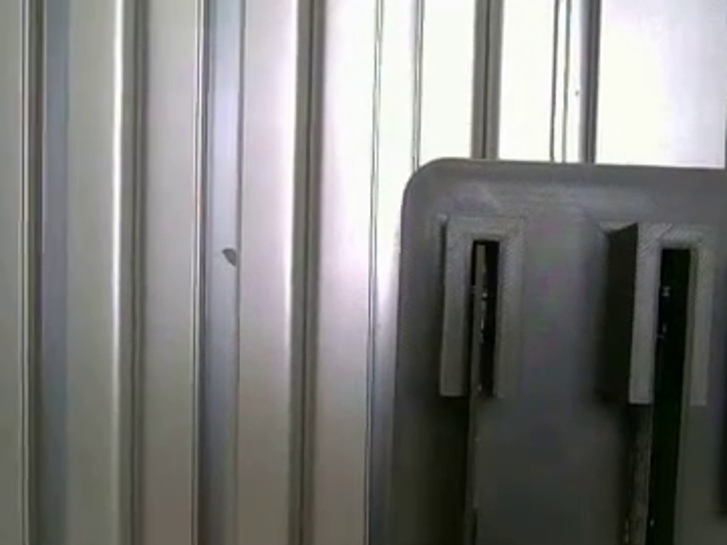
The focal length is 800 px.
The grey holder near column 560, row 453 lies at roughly 17.1 centimeters from the camera.
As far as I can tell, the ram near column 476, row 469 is 16.7 centimeters from the camera.
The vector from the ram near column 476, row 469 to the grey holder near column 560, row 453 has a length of 2.0 centimeters.
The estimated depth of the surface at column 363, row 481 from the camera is 18.1 centimeters.
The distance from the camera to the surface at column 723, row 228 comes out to 17.2 centimeters.
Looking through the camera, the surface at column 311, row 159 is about 18.7 centimeters away.
